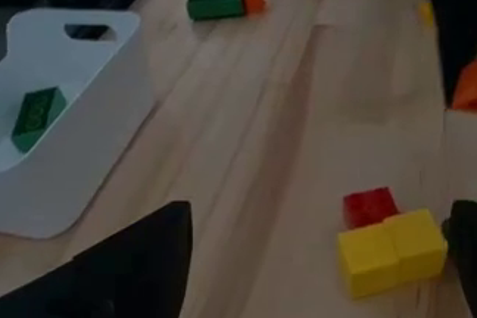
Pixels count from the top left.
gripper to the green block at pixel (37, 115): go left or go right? Left.
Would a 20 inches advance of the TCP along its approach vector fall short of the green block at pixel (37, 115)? No.
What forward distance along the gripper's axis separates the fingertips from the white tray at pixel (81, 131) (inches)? 9.1 inches.
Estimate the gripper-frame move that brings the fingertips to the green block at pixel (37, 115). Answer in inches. 8.9 inches left; 2.5 inches down; 11.9 inches forward.
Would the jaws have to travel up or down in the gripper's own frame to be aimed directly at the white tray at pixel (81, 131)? Down.
